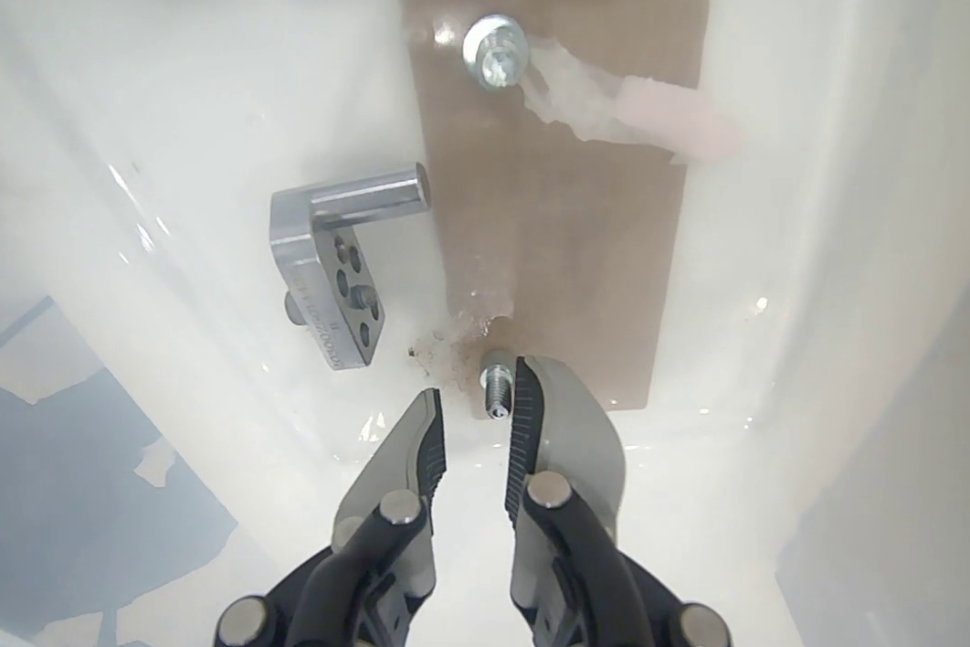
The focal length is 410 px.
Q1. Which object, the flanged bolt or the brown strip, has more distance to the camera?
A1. The brown strip

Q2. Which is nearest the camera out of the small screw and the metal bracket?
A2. The metal bracket

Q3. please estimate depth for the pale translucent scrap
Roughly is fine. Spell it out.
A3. Ten centimetres

